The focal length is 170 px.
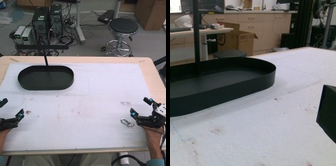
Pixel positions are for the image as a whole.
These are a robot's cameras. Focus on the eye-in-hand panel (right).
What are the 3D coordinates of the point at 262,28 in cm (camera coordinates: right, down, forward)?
(17.5, -105.8, 326.5)

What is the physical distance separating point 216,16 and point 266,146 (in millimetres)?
2719

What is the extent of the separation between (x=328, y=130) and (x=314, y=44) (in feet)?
14.490

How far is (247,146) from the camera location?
18.5 cm

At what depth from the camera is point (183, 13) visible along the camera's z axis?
162.5 cm

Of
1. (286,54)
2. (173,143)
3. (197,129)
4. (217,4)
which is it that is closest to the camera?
(173,143)

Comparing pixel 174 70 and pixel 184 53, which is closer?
pixel 174 70

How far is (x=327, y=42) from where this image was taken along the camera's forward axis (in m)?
4.243

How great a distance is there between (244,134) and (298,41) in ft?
5.137

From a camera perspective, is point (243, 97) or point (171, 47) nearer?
point (243, 97)

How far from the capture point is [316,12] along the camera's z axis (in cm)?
352.3

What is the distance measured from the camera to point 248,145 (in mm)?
187

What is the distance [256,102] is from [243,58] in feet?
0.614

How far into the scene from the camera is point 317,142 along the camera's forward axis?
0.669 ft

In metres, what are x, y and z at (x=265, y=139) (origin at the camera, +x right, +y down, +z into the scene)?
(0.013, 0.066, 0.199)

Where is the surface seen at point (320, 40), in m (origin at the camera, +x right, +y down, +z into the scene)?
(1.497, -0.968, 4.066)

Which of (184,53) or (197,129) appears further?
(184,53)

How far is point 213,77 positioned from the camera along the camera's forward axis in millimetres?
374

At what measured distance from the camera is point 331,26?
4.201 meters

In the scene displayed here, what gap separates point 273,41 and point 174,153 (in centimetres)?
355.7

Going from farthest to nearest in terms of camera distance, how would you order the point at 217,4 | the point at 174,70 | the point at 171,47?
1. the point at 171,47
2. the point at 217,4
3. the point at 174,70

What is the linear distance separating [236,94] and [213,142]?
0.360ft

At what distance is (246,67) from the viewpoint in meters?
0.436
